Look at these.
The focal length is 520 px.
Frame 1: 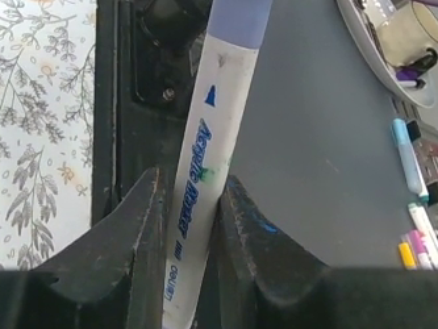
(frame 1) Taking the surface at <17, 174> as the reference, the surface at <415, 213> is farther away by 341 mm.
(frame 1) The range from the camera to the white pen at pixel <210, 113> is 114 mm.
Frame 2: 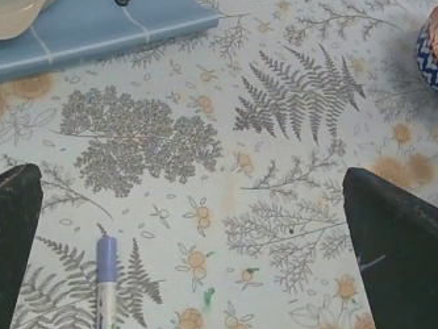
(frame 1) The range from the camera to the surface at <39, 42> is 435 mm.
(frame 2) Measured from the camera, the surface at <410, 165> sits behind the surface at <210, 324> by 128 mm.
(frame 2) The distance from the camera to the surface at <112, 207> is 377 mm.
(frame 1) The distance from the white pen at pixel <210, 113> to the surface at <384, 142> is 696 mm.
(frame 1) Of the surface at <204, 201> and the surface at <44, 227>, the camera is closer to the surface at <204, 201>.
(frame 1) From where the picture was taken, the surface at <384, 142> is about 765 mm away.
